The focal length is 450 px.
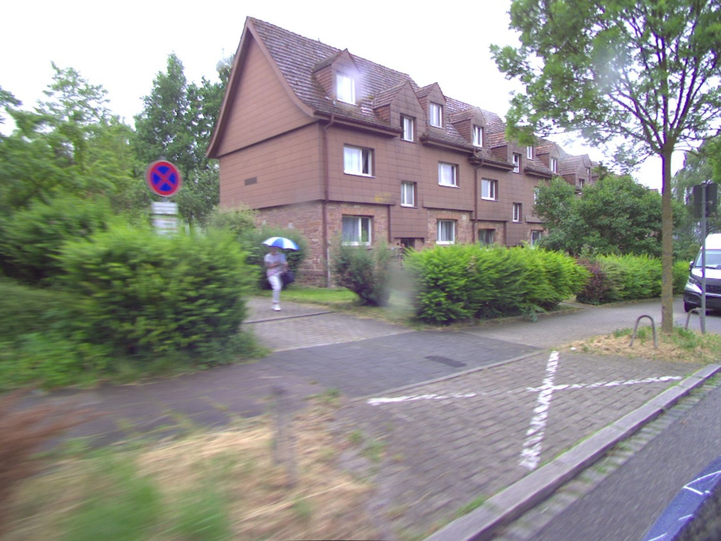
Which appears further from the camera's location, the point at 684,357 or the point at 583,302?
the point at 583,302

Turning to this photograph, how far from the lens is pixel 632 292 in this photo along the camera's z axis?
17.2 metres

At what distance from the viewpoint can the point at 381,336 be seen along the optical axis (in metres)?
8.02

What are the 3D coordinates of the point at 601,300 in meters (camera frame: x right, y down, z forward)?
(8.06, 0.97, 15.41)

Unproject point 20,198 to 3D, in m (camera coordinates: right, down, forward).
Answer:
(-9.95, -2.02, 12.58)

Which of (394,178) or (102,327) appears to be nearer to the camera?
(102,327)

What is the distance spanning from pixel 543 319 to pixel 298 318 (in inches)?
238

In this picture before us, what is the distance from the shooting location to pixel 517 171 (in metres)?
26.2

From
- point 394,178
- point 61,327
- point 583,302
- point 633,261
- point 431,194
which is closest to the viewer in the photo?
point 61,327

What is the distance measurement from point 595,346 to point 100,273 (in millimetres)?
7571

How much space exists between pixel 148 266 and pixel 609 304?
1458 centimetres

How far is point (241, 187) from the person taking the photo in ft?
67.0

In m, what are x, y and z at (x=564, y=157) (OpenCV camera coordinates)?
(16.13, -8.62, 36.19)

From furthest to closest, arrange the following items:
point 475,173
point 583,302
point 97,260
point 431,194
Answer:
point 475,173 > point 431,194 > point 583,302 > point 97,260

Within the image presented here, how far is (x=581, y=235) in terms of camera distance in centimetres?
2122

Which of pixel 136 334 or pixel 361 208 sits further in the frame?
pixel 361 208

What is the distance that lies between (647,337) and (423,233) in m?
12.5

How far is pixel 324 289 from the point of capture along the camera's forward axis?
15.4 metres

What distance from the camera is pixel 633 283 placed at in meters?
16.3

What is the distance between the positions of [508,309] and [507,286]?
1.07m

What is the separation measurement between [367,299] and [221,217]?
25.1 ft

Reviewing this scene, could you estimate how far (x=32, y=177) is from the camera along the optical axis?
13135mm

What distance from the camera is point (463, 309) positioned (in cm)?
937
